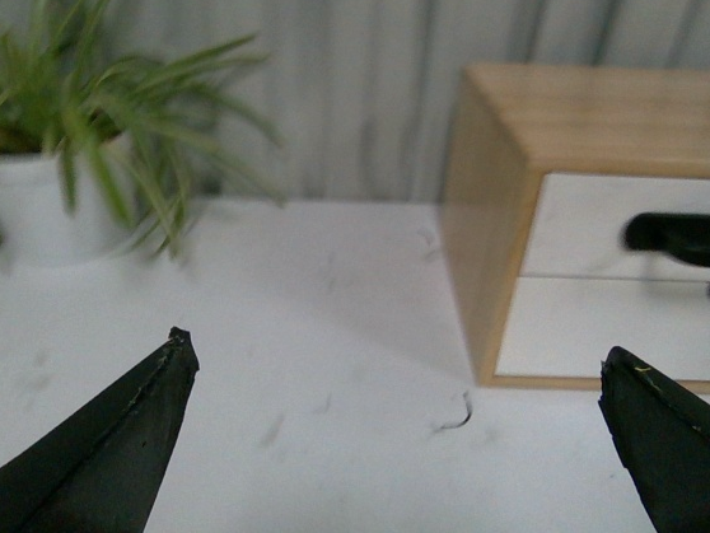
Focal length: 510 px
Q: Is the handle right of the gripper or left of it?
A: For the handle, it's right.
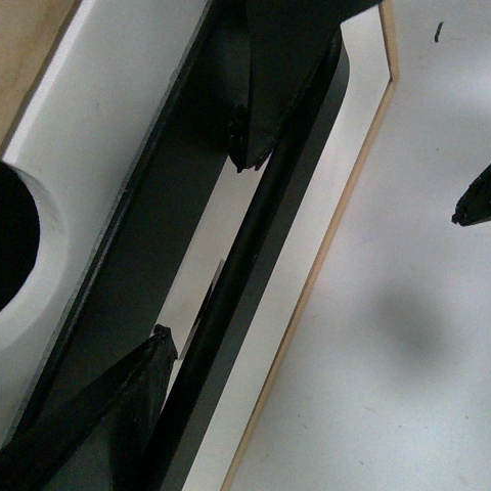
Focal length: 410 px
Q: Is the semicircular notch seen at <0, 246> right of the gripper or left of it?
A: For the semicircular notch seen at <0, 246>, it's left.
